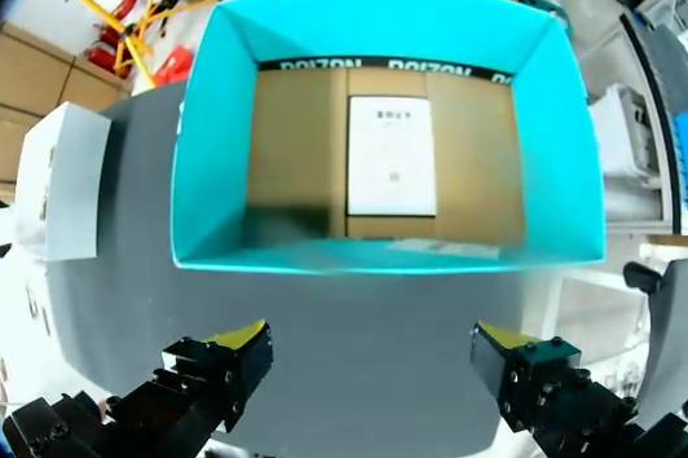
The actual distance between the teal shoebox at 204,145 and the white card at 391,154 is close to 0.226 m.
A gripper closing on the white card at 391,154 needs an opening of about 0.111 m.
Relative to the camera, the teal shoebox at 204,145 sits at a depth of 0.233 m.
